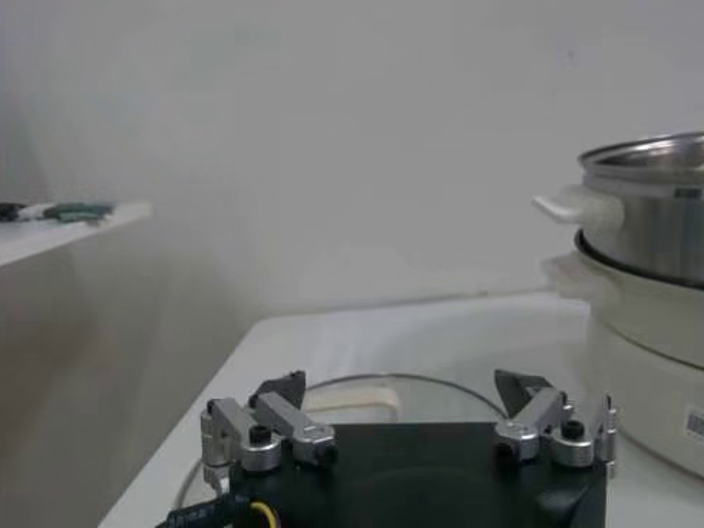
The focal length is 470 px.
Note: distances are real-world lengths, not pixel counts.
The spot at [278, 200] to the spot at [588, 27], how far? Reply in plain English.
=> Straight-line distance, the spot at [278, 200] to the spot at [588, 27]: 47.2 centimeters.
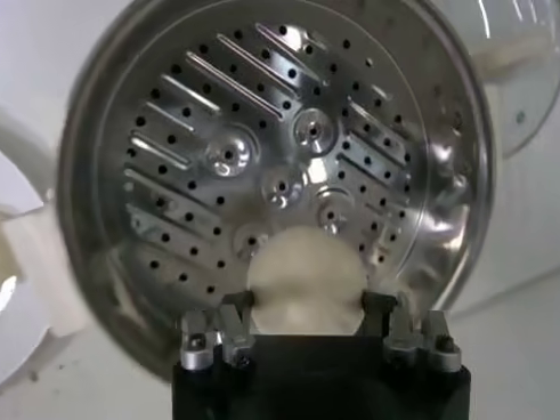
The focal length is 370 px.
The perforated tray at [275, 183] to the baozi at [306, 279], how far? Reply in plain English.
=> Straight-line distance, the perforated tray at [275, 183] to the baozi at [306, 279]: 9.6 centimeters.
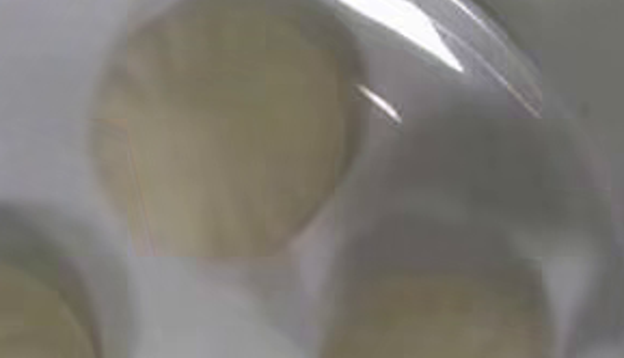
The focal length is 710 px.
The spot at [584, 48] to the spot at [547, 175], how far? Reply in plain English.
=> Straight-line distance, the spot at [584, 48] to the spot at [547, 175]: 5.6 centimeters.
